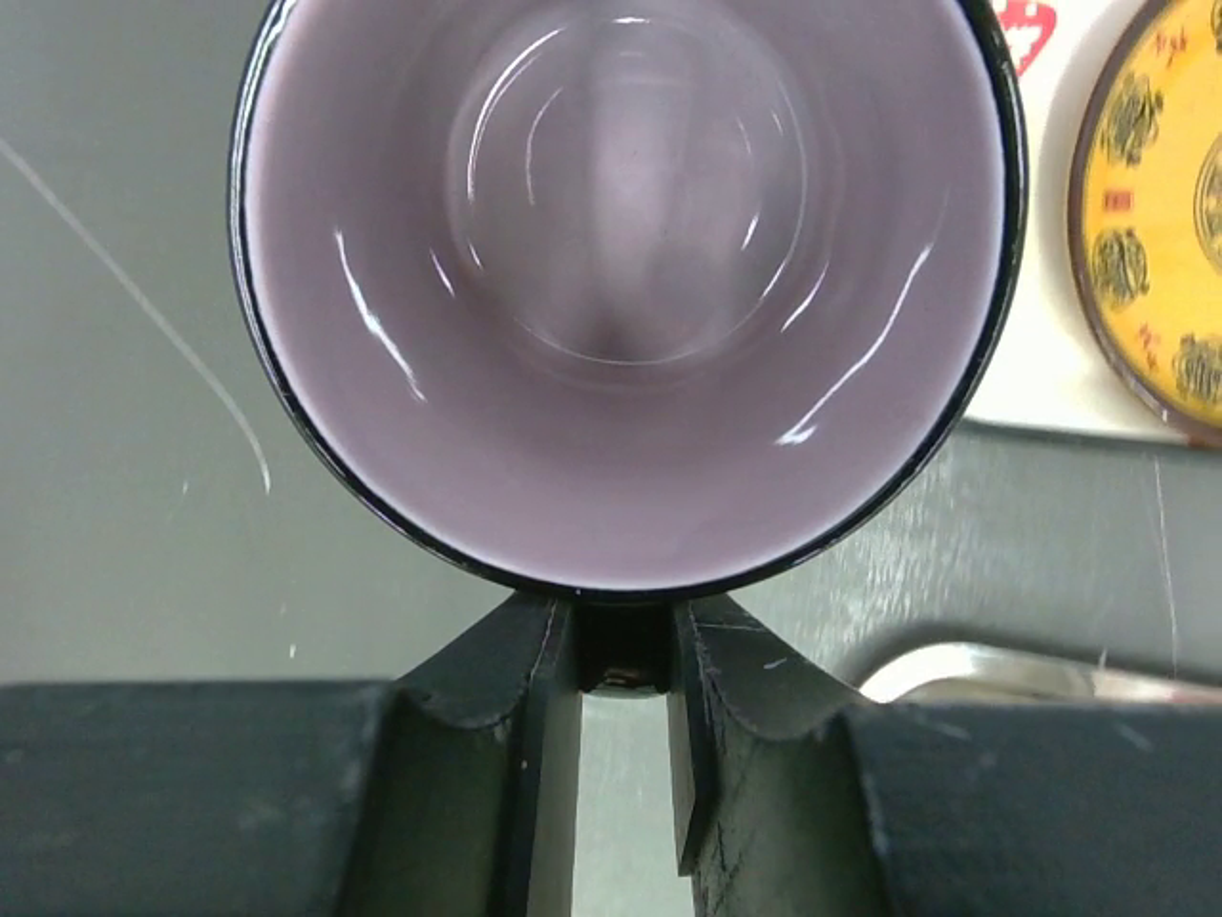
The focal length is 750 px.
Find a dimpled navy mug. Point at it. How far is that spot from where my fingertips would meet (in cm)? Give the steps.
Where the fingertips would meet: at (625, 556), depth ≈ 14.9 cm
Dimpled navy mug: at (554, 396), depth ≈ 12.7 cm
Ahead = object depth - fingertip depth = 12.7 - 14.9 = -2.2 cm
Right of the fingertips ≈ -1.2 cm
Down from the fingertips ≈ -3.0 cm
Straight-line distance = sqrt(ahead^2 + right^2 + down^2) = sqrt((-2.2)^2 + (-1.2)^2 + (-3.0)^2) = 3.9 cm
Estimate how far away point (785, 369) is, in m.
0.12
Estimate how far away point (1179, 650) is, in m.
0.25
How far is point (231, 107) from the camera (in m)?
0.22
